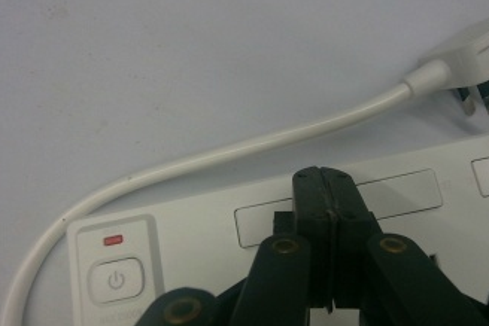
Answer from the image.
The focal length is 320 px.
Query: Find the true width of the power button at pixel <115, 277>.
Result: Around 1.3 cm, I'd say.
